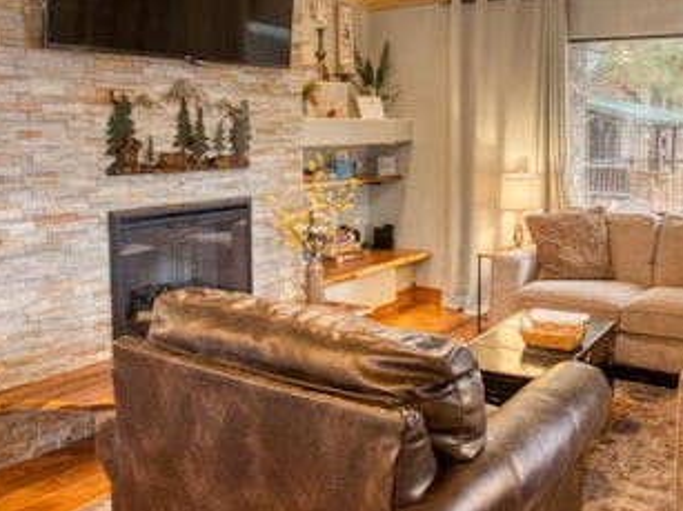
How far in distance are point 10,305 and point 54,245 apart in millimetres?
308

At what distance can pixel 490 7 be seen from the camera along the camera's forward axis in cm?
515

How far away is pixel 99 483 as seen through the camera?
10.7ft

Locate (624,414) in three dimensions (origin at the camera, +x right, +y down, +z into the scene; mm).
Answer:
(1457, 814, 3521)

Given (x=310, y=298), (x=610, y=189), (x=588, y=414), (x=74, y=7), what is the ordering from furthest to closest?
(x=610, y=189) > (x=310, y=298) > (x=74, y=7) > (x=588, y=414)

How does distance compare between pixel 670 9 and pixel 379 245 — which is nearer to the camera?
pixel 670 9

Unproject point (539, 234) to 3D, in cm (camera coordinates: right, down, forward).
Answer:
(134, -14, 460)

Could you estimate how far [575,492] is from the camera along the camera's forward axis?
2203 millimetres

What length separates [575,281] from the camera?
4412 mm

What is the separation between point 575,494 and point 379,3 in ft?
15.1

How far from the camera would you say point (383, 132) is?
568cm

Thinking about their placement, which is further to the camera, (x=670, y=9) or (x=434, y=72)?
(x=434, y=72)

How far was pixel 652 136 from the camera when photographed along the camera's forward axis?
4778mm

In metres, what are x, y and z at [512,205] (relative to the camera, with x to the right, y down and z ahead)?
(1.24, -0.36, 4.89)

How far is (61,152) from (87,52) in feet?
1.59

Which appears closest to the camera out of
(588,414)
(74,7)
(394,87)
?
(588,414)

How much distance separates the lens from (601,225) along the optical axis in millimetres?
4479

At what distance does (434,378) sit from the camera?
1.52m

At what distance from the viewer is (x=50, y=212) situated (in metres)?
3.40

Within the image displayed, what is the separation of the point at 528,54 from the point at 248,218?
96.7 inches

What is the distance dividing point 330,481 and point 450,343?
38cm

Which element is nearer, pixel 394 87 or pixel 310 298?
pixel 310 298

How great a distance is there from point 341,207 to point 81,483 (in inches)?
80.6
